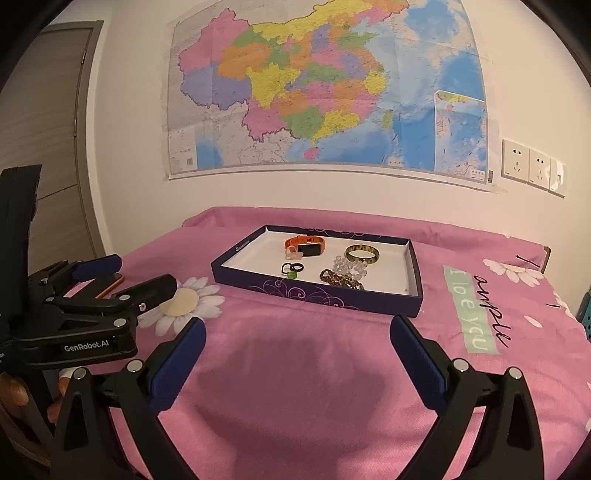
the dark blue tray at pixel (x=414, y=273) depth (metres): 0.305
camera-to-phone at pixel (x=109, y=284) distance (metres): 0.309
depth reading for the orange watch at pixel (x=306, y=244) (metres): 0.393
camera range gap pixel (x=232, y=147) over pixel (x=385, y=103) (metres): 0.168
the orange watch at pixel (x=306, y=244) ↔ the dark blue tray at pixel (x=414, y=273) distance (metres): 0.187
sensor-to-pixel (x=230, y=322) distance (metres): 0.255
